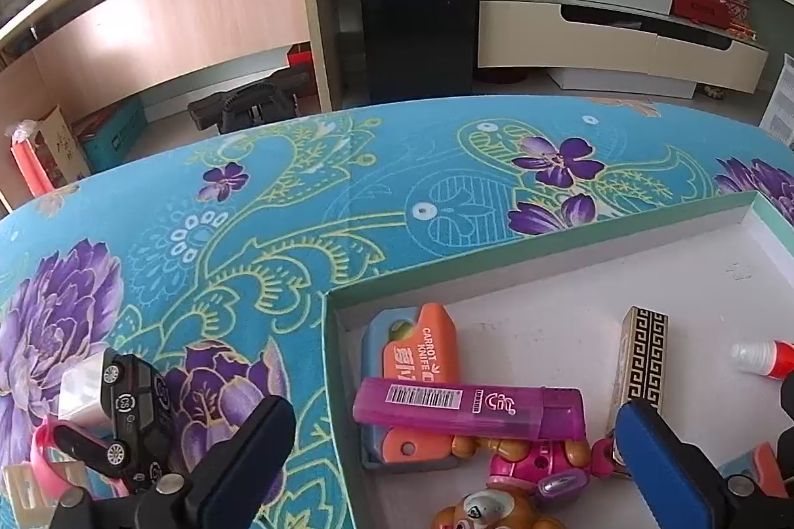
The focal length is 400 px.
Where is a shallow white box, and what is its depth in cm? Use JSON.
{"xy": [695, 280], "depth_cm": 20.8}
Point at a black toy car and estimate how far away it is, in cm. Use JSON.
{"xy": [130, 421], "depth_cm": 13.1}
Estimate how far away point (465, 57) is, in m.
1.070
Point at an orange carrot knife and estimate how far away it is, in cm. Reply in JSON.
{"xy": [422, 352], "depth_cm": 16.2}
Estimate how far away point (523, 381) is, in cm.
17.5
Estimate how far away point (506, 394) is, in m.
0.134
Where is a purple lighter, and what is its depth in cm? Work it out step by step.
Pixel: (468, 405)
Edges: (468, 435), (471, 384)
Span in the image = √((471 − 468)² + (435 − 384)²) = 51 px
Physical span ≈ 1.8 cm
Distance = focal length × physical span / span in the image = 400 × 1.8 / 51 = 14.1 cm
